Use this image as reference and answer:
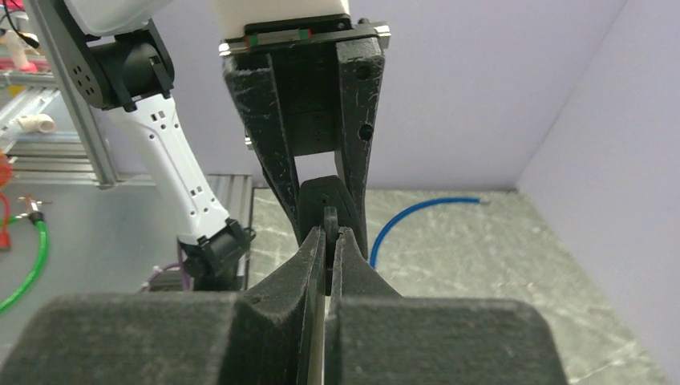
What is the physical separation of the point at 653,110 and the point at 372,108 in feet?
2.34

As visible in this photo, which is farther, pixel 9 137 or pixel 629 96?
pixel 9 137

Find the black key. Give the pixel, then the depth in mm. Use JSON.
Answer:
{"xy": [329, 220], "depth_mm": 147}

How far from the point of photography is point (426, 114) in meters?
0.77

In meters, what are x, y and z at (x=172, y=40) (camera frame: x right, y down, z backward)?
(-0.302, -0.261, -0.598)

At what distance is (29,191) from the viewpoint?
682 mm

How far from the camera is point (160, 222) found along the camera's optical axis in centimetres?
67.2

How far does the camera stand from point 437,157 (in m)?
0.86

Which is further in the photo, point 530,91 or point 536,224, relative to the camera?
point 536,224

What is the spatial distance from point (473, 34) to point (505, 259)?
46.4 cm

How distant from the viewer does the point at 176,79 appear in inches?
25.32

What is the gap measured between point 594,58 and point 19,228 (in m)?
1.17

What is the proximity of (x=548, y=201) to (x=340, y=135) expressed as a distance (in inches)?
33.14

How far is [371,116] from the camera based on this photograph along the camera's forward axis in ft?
0.57

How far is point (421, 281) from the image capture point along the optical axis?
0.67 meters

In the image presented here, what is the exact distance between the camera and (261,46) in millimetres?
150

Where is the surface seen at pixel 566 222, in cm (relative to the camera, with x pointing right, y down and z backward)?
(51.2, 7.3, -80.2)

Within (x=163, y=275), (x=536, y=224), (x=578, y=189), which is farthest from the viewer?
(x=536, y=224)
